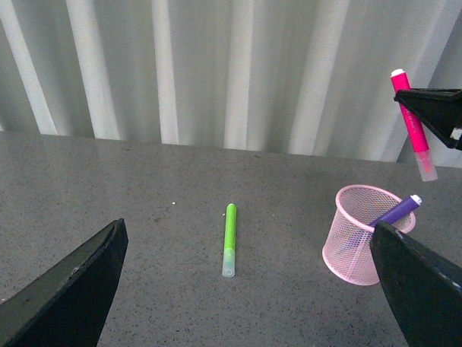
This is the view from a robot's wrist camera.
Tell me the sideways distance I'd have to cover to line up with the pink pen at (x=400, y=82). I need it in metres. That's 0.177m right.
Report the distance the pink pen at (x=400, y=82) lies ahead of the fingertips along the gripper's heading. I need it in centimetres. Looks like 23.3cm.
